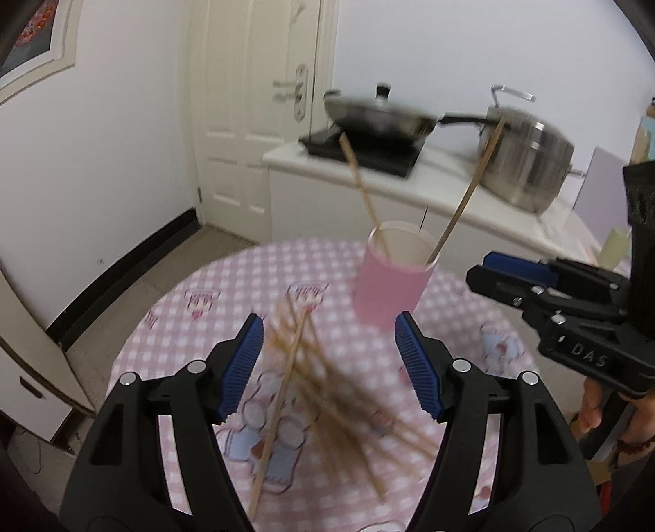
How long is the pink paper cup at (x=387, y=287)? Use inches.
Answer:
5 inches, roughly.
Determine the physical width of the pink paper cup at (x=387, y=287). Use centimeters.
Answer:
8 centimeters wide.
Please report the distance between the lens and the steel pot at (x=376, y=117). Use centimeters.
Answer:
It's 51 centimeters away.
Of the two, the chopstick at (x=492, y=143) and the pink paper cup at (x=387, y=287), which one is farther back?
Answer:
My answer is the pink paper cup.
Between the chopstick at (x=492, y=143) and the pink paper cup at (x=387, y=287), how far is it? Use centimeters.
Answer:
Close to 18 centimeters.
